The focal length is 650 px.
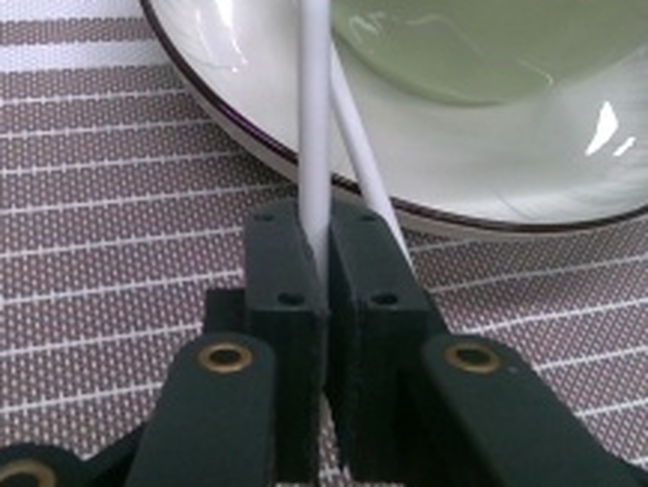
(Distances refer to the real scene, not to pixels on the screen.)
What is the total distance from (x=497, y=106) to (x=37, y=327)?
0.482 feet

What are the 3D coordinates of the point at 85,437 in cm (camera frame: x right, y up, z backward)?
(-5.0, -4.1, -13.2)

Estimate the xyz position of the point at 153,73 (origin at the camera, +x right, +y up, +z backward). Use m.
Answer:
(-0.052, 0.052, -0.191)

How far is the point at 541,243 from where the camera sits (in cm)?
19.3

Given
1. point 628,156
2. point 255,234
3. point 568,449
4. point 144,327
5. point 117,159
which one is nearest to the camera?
point 568,449

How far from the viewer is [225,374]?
0.07m

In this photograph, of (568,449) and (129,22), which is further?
(129,22)

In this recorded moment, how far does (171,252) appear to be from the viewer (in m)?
0.16

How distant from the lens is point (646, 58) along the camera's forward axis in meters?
0.22

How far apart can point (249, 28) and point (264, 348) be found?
0.496ft

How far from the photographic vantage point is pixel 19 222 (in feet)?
0.51

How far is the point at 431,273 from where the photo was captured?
17.7cm

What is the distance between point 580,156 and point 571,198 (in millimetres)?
23

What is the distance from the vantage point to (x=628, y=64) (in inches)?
8.79

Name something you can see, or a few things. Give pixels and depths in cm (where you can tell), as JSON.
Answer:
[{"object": "thin white stick", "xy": [318, 40]}, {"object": "pale green bowl", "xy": [518, 1], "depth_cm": 14.6}]

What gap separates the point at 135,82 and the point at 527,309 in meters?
0.13

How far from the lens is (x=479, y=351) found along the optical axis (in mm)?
77

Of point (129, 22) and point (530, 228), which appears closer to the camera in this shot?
point (530, 228)
